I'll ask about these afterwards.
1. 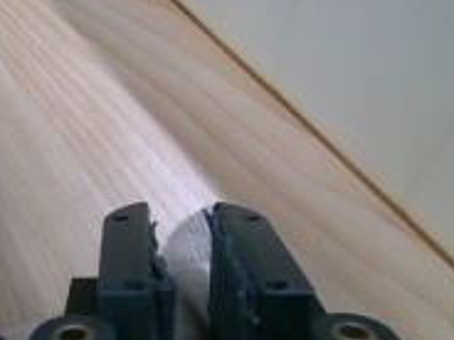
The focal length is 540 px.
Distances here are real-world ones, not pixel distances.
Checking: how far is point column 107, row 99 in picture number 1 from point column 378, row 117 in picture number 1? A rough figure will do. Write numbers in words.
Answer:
Nine centimetres
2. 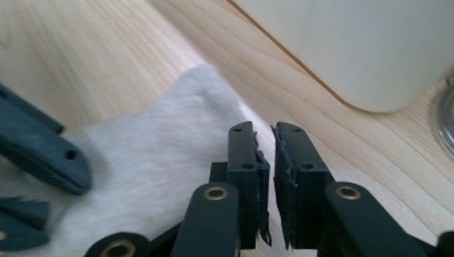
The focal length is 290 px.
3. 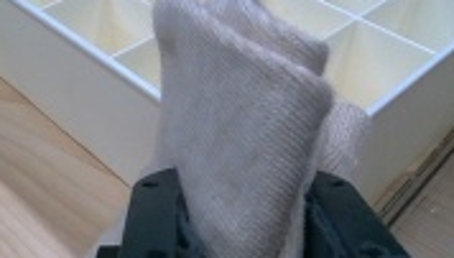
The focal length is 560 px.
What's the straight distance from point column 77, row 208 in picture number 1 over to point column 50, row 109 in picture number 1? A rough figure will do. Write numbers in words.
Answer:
Four centimetres
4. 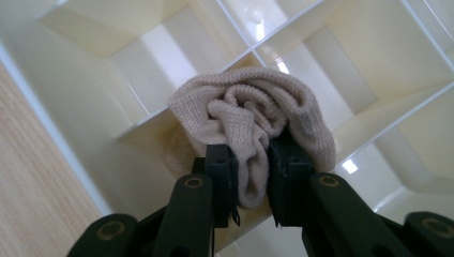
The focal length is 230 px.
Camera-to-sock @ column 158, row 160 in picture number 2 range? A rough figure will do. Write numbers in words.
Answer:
Nine centimetres
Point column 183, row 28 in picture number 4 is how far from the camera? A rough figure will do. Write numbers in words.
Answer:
Fourteen centimetres
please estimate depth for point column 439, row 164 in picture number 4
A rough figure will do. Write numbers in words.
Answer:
Thirteen centimetres
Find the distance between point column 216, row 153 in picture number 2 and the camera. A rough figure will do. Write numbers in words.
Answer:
Nine centimetres
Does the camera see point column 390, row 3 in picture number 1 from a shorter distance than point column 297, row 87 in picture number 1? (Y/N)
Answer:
Y
